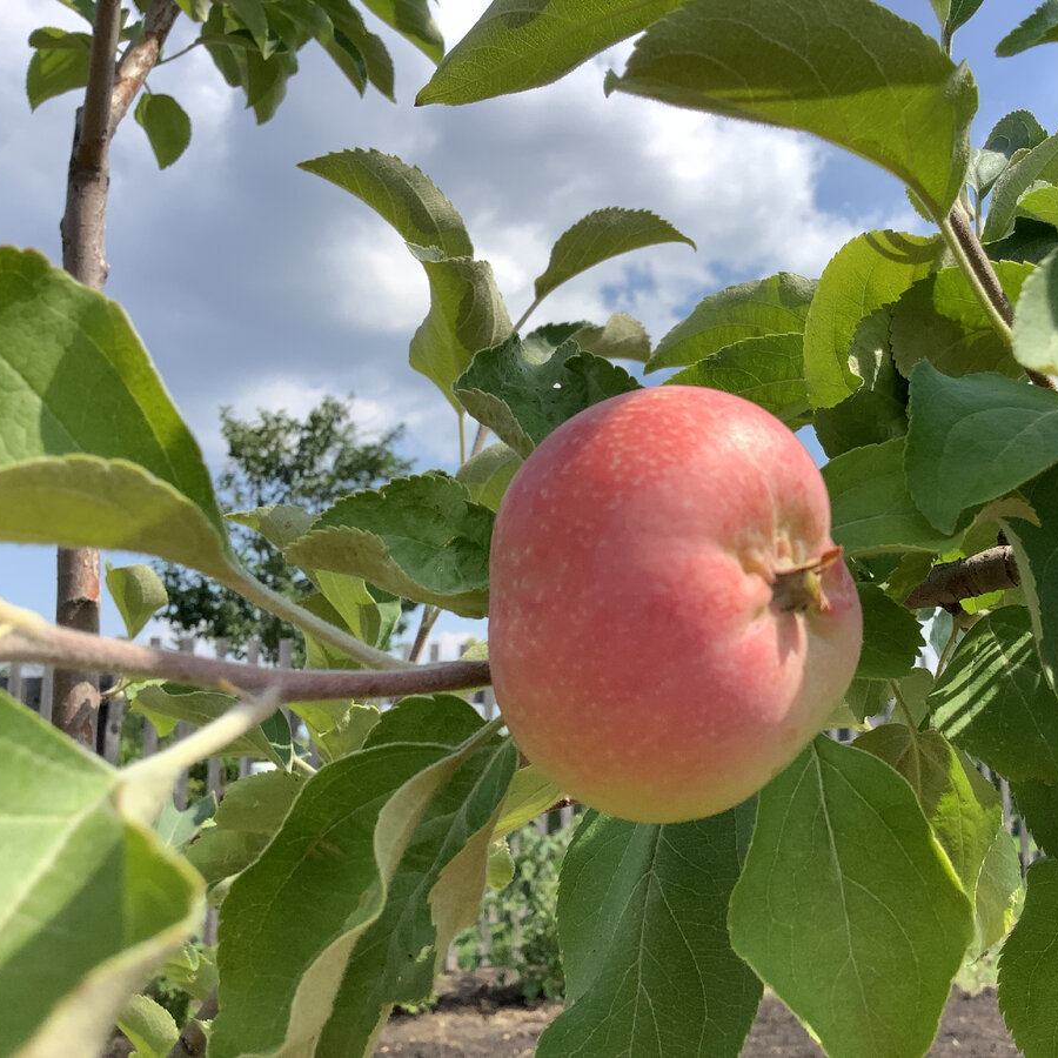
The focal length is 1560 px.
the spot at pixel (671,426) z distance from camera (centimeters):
25.5
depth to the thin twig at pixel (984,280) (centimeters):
31.7
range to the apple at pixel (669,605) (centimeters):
23.6
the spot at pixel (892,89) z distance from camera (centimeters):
27.8
